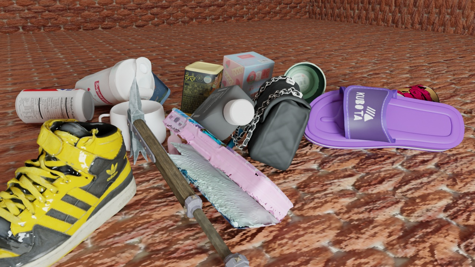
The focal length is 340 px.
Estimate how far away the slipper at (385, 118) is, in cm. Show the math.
Opposite edges: (309, 116), (464, 121)
True size across the line of sight: about 25.9 cm
Apparent size = sqrt((464 - 309)^2 + (121 - 116)^2) = 155 px
Distance from the camera = focal length * true size / apparent size = 340 * 25.9 / 155 = 56.8 cm
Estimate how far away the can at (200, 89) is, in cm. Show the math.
Opposite edges: (198, 61), (190, 115)
True size across the line of sight: about 11.8 cm
Apparent size = sqrt((198 - 190)^2 + (115 - 61)^2) = 55 px
Distance from the camera = focal length * true size / apparent size = 340 * 11.8 / 55 = 72.9 cm
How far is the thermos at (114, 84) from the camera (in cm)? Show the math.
Opposite edges: (75, 88), (153, 77)
True size across the line of sight: about 17.2 cm
Apparent size = sqrt((153 - 75)^2 + (88 - 77)^2) = 79 px
Distance from the camera = focal length * true size / apparent size = 340 * 17.2 / 79 = 74.0 cm
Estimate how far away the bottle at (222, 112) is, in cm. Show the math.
Opposite edges: (245, 93), (207, 130)
True size across the line of sight: about 8.4 cm
Apparent size = sqrt((245 - 207)^2 + (130 - 93)^2) = 53 px
Distance from the camera = focal length * true size / apparent size = 340 * 8.4 / 53 = 53.9 cm
